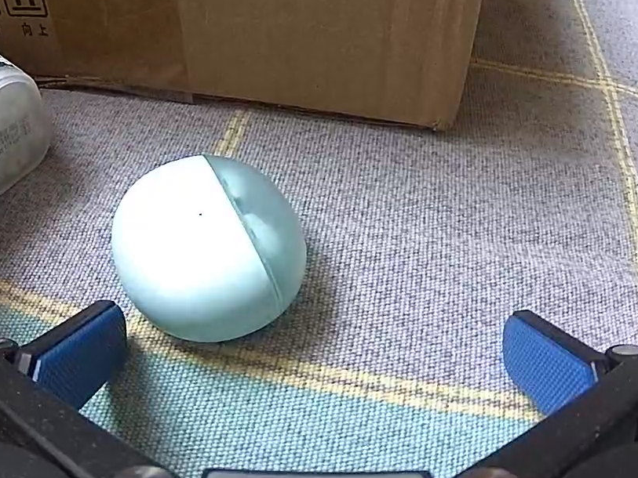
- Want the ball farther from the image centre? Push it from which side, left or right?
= right
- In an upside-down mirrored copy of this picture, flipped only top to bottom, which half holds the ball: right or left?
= left
